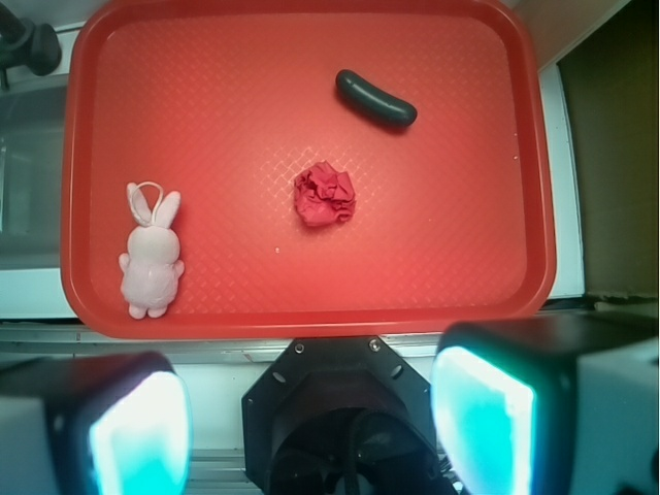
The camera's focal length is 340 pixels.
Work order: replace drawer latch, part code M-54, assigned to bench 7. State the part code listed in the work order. The part code is M-54.
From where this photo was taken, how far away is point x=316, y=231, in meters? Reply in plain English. I'd estimate 0.286 metres.
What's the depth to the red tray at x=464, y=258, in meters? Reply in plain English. It's about 0.288 metres away.
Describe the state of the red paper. Crumpled into a ball
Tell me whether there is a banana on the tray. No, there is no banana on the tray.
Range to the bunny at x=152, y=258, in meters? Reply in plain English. It's about 0.249 metres away.
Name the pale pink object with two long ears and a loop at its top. It is a small toy bunny.
